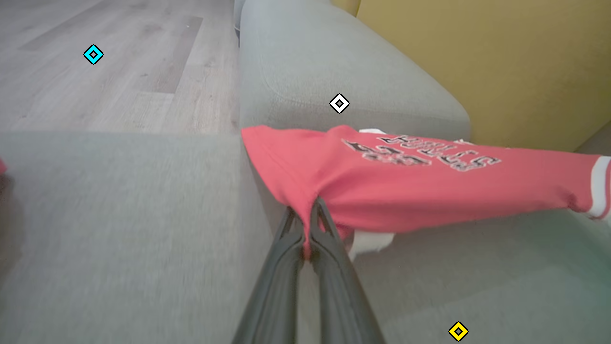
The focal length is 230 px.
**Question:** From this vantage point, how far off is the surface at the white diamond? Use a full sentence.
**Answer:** The surface at the white diamond lies at roughly 19 in from the camera.

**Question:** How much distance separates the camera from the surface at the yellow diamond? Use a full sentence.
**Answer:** The range from the camera to the surface at the yellow diamond is 6 in.

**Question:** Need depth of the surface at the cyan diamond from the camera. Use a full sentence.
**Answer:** From the lens, the surface at the cyan diamond is about 42 in away.

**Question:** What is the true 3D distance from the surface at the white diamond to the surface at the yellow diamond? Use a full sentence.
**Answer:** The distance from the surface at the white diamond to the surface at the yellow diamond is 16 in.

